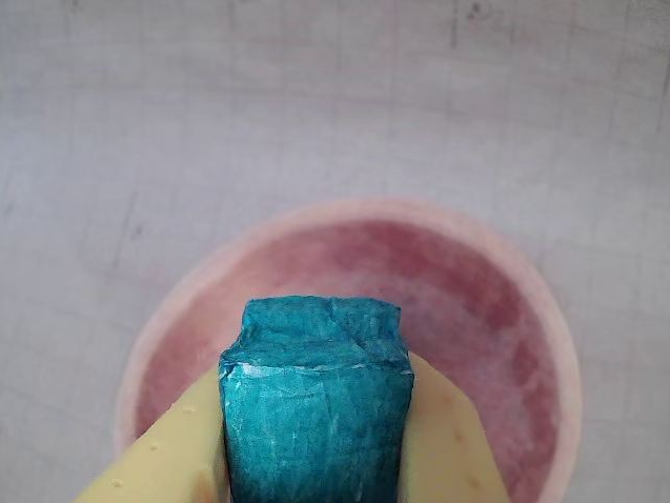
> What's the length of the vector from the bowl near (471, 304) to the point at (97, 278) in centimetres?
Approx. 9.8 cm.
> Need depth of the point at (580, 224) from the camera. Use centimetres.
Approx. 22.7 cm.
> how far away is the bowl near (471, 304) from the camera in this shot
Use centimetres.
Approx. 22.2 cm.
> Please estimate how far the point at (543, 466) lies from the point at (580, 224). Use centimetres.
Approx. 6.0 cm.
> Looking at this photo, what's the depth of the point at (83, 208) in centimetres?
Approx. 24.3 cm.
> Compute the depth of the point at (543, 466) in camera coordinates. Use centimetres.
Approx. 21.6 cm.
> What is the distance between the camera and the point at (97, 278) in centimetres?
Approx. 24.0 cm.
